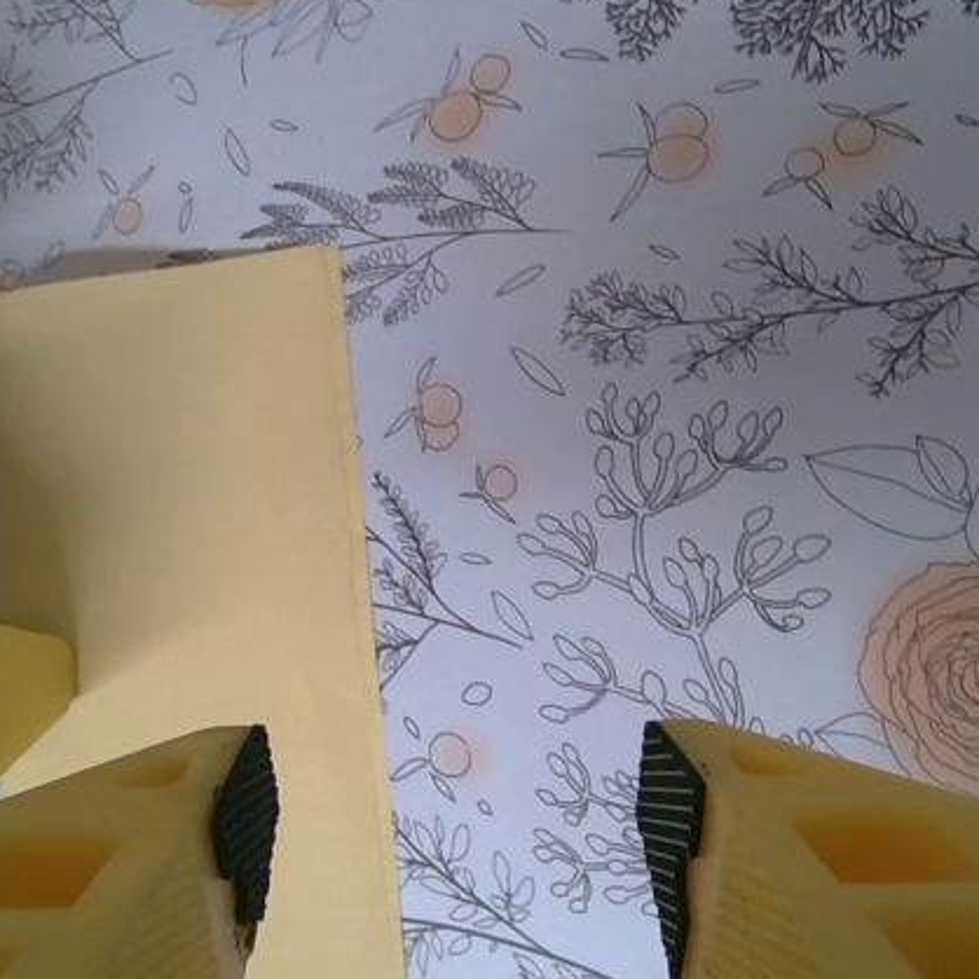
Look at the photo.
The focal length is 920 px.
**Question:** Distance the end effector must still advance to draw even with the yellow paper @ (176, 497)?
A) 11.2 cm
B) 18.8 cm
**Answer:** A) 11.2 cm

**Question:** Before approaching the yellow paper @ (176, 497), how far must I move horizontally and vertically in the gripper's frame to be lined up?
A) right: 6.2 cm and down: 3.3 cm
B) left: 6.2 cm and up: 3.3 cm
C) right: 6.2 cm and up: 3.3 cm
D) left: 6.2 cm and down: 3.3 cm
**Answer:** D) left: 6.2 cm and down: 3.3 cm

